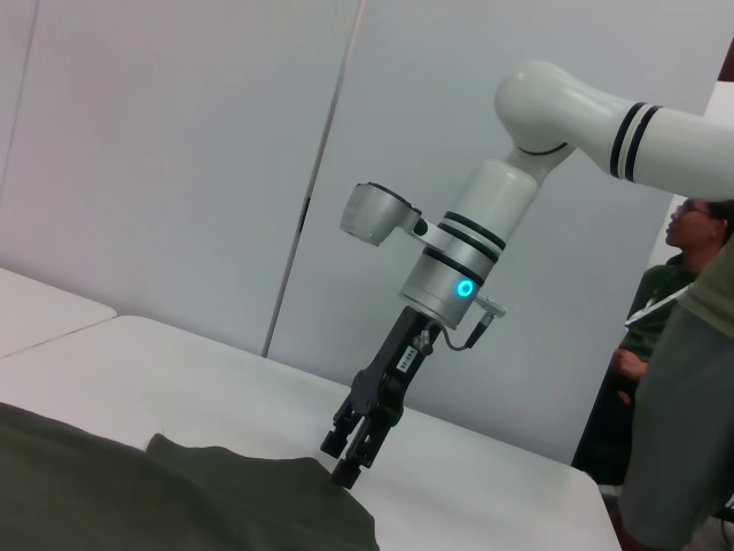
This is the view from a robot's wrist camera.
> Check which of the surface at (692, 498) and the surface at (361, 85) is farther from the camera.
surface at (692, 498)
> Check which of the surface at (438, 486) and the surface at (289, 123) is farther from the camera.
surface at (289, 123)
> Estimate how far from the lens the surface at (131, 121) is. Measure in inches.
33.0
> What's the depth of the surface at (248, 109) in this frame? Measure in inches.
31.9
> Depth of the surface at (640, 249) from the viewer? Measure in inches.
30.0
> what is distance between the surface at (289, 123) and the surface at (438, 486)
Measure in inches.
17.0
